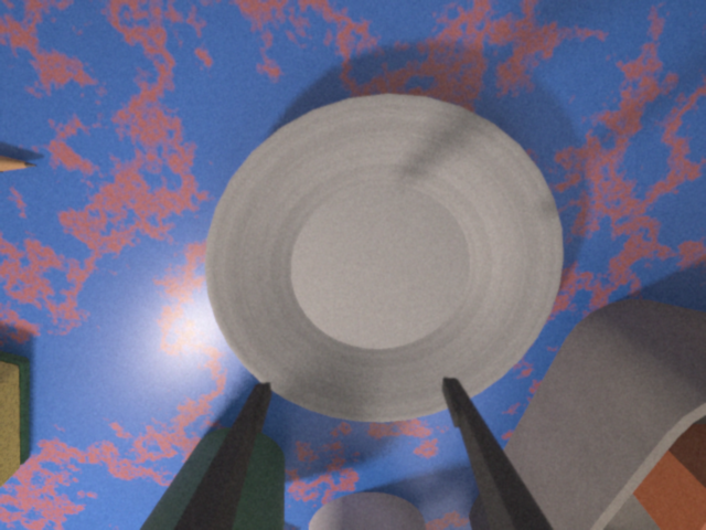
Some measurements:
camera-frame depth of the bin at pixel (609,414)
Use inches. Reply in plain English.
Measured from the camera, the bin at pixel (609,414) is 6.3 inches away.
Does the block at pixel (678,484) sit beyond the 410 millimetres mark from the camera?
No
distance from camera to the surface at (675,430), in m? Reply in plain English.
The camera sees the surface at (675,430) at a depth of 0.135 metres.
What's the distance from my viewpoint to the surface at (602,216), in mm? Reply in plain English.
Seen from the camera, the surface at (602,216) lies at a depth of 170 millimetres.
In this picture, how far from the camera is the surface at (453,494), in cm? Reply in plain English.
The depth of the surface at (453,494) is 24.9 centimetres.
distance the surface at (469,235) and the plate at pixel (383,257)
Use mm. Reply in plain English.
A straight line from the surface at (469,235) to the plate at pixel (383,257) would be 44 millimetres long.
